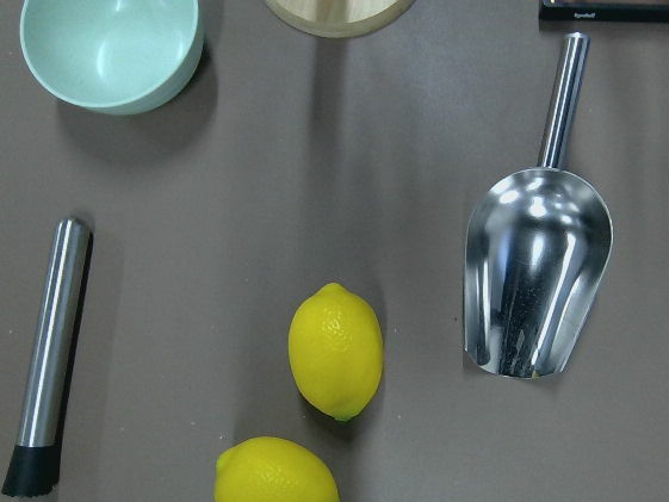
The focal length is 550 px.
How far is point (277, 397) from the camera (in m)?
0.414
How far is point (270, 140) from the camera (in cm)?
43.8
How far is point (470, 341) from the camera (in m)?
0.397
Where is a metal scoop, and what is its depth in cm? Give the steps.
Pixel: (538, 286)
Edge pixels: (490, 189), (612, 225)
Size in pixels = √((612 − 490)² + (225 − 189)²) = 127 px
Actual size ≈ 8.5 cm
Depth = focal length × actual size ÷ size in pixels = 550 × 8.5 ÷ 127 = 36.8 cm
